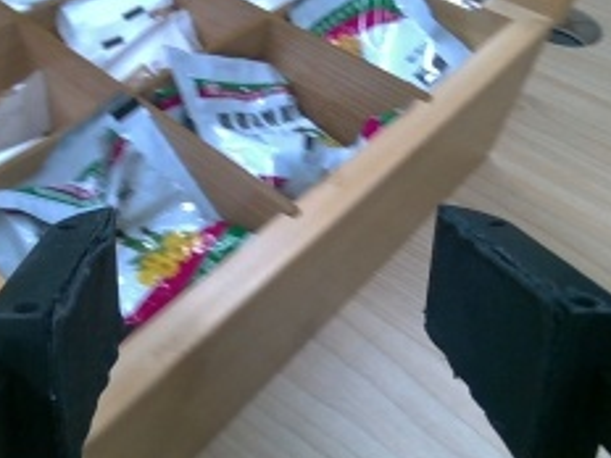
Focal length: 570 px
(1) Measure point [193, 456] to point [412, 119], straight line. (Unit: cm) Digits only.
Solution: 13.0
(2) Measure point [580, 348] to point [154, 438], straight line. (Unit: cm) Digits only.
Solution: 10.9
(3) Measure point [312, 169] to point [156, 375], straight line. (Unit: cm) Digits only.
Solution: 7.2
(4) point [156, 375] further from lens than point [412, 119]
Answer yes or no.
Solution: no
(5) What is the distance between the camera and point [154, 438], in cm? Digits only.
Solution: 14.6
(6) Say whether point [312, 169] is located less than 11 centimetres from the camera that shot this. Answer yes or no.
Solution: no
